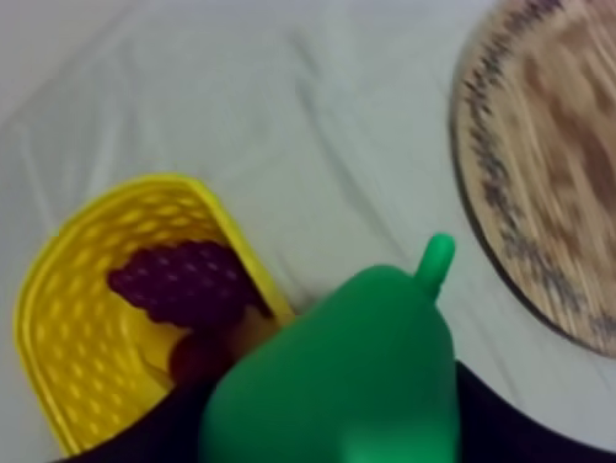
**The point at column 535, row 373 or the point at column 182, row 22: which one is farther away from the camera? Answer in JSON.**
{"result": "point at column 182, row 22"}

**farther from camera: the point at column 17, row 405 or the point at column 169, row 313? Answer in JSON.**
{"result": "point at column 17, row 405"}

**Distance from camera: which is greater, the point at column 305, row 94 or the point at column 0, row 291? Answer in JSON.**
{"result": "point at column 0, row 291"}

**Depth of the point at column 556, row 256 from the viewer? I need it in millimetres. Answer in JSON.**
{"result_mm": 311}

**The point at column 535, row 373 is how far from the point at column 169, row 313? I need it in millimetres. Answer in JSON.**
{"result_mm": 275}

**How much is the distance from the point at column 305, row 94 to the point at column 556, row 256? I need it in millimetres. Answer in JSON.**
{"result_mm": 231}

